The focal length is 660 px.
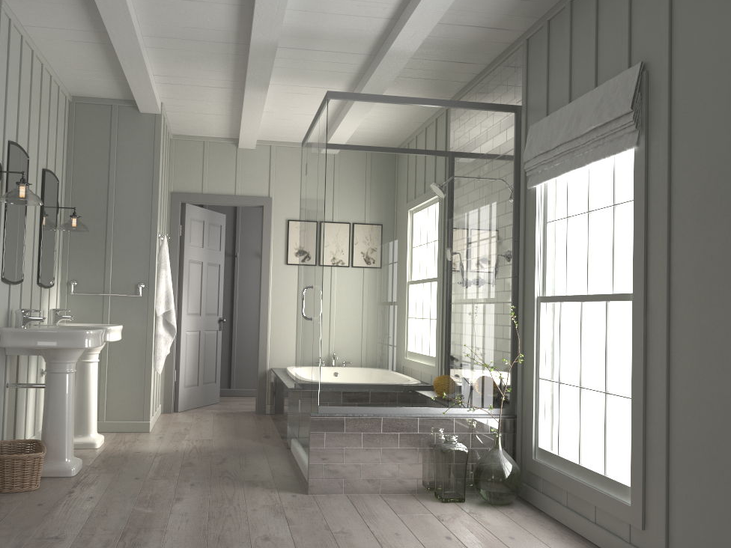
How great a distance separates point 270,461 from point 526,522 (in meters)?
1.84

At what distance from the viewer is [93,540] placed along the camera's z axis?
9.34 ft

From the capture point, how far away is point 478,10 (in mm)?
3827

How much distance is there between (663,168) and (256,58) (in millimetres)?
2599

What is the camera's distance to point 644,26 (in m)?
3.01

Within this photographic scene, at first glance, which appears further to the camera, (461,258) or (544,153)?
(461,258)

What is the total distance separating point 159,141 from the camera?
18.1 feet

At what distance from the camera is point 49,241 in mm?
4786

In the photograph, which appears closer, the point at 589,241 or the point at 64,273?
the point at 589,241

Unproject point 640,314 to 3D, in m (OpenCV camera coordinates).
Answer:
(1.17, 0.17, 2.92)

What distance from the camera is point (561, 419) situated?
3574 mm

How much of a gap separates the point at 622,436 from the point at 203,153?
4907 mm

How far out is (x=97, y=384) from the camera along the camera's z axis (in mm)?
5302

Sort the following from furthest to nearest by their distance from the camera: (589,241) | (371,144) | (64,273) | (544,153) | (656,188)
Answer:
(64,273) > (371,144) > (544,153) > (589,241) > (656,188)

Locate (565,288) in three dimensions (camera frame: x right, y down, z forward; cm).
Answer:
(107, 8, 364)

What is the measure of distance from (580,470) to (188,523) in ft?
6.39

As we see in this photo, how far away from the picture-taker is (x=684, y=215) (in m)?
2.70

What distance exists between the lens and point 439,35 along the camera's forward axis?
164 inches

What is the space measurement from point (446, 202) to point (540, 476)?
1656mm

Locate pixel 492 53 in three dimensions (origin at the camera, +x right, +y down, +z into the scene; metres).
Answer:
(0.83, -1.45, 4.45)

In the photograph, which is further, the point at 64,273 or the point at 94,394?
the point at 64,273

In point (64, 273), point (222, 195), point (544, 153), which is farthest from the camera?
point (222, 195)

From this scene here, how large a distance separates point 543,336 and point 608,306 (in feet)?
2.12
